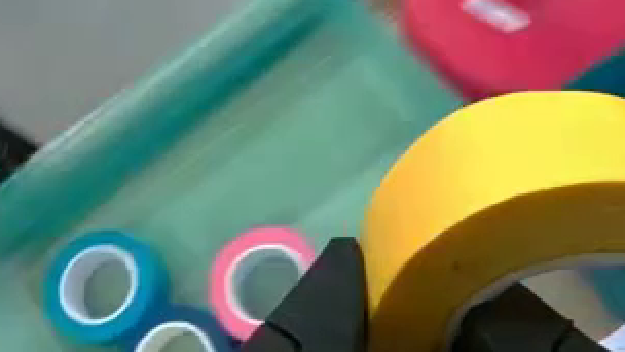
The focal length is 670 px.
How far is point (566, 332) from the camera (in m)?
0.073
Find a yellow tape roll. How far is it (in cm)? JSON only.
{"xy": [552, 176], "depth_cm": 7.7}
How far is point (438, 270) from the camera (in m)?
0.080
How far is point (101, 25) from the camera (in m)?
1.477
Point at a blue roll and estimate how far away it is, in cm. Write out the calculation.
Pixel: (99, 248)
Edges: (59, 330), (144, 245)
Size in pixels = sqrt((144 - 59)^2 + (330 - 245)^2) = 120 px
Real size ≈ 6.3 cm
Distance from the camera = focal length * real size / size in pixels = 670 * 6.3 / 120 = 35.2 cm
